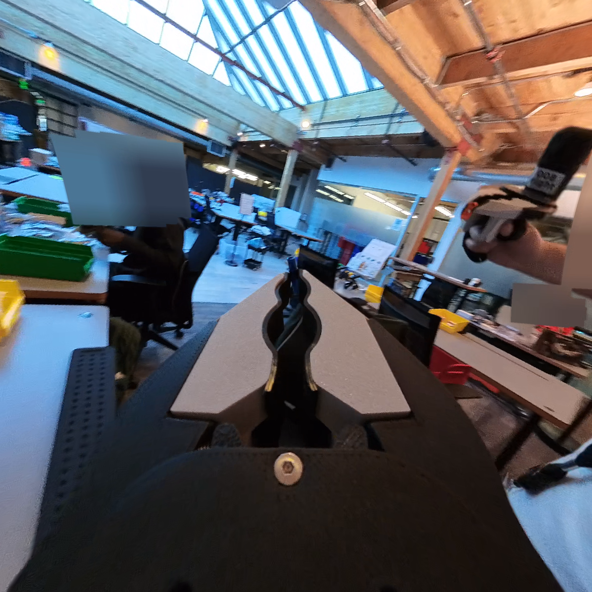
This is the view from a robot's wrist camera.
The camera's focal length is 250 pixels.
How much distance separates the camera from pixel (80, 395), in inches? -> 23 in
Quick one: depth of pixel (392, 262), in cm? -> 387 cm
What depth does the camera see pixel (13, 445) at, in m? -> 0.47 m
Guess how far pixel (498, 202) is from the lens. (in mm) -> 318 mm
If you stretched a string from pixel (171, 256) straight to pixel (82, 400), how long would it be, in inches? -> 39 in
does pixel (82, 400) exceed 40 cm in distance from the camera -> yes
